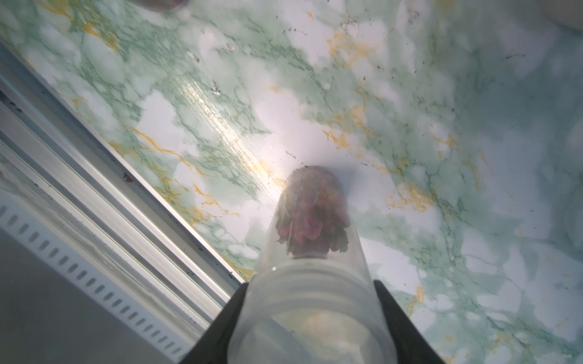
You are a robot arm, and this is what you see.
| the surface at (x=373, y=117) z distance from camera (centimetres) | 15.4 |
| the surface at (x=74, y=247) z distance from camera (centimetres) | 19.6 |
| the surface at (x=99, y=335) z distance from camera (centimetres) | 23.4 |
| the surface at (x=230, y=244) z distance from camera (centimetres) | 19.4 |
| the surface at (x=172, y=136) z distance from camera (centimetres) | 16.3 |
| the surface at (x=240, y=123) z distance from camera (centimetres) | 15.8 |
